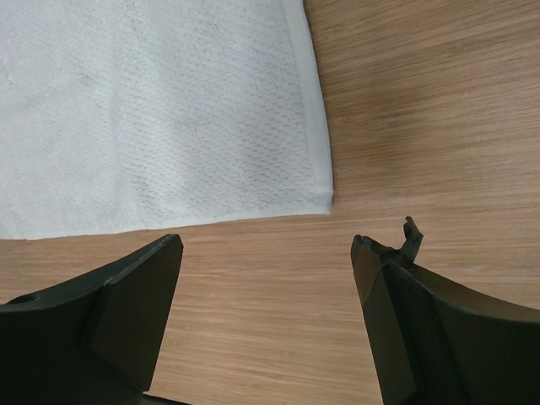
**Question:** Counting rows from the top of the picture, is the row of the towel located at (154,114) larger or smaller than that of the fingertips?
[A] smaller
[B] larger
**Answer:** [A]

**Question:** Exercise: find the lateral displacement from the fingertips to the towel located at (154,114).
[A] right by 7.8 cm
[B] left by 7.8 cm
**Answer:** [B]

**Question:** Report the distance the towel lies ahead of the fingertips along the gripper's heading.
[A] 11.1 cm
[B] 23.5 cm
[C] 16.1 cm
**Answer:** [A]

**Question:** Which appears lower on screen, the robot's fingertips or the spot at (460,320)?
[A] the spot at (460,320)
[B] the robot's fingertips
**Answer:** [A]

